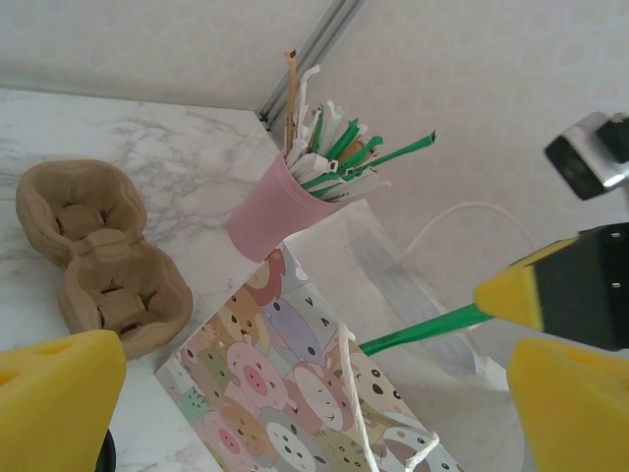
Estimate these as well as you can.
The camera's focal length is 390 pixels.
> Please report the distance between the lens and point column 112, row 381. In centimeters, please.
9.0 centimeters
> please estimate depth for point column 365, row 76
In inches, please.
28.6 inches
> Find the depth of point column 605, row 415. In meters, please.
0.064 meters
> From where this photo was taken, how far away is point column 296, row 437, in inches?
11.5 inches
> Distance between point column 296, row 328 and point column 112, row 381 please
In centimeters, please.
16.5 centimeters
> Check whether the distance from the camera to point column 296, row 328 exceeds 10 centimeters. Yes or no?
yes
